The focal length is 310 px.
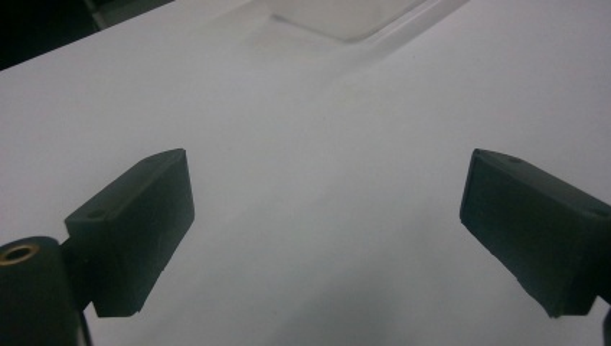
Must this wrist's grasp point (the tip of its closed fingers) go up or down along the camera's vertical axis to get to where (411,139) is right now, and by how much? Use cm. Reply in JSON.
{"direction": "up", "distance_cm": 2.2}

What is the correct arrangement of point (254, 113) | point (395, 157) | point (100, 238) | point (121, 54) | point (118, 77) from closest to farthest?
point (100, 238) < point (395, 157) < point (254, 113) < point (118, 77) < point (121, 54)

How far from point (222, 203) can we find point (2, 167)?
18.0 cm

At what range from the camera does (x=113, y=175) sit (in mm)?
203

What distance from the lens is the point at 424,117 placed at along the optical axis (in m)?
0.198

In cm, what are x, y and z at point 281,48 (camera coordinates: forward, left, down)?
(28.8, 2.2, -11.5)

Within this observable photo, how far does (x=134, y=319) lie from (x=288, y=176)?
3.96 inches

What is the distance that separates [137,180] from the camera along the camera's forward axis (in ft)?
0.259

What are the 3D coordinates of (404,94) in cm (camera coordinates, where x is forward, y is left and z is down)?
(21.6, -6.8, -5.5)

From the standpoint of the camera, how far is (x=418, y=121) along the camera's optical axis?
0.196 m

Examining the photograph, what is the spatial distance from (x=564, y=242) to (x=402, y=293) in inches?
2.88

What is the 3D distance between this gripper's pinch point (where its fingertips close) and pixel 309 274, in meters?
0.052

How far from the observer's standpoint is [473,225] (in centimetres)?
9.4

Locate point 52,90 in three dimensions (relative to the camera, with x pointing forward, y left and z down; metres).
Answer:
(0.294, 0.240, -0.079)

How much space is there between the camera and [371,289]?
131mm

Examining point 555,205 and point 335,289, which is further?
point 335,289

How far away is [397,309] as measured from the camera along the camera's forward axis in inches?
4.90

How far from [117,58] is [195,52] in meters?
0.088

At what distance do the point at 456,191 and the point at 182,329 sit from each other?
0.142 m

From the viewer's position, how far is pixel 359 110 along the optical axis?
211 millimetres

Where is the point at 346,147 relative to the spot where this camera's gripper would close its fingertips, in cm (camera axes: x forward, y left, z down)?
(7.8, -1.5, -1.7)

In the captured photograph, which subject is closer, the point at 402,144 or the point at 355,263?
the point at 355,263

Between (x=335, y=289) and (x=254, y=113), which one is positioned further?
(x=254, y=113)

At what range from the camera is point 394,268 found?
136mm

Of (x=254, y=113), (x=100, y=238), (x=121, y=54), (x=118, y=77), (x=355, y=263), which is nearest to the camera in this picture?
(x=100, y=238)

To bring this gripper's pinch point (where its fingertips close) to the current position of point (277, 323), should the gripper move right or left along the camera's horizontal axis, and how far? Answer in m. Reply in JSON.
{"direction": "left", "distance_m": 0.021}

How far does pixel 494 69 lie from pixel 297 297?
0.206 meters
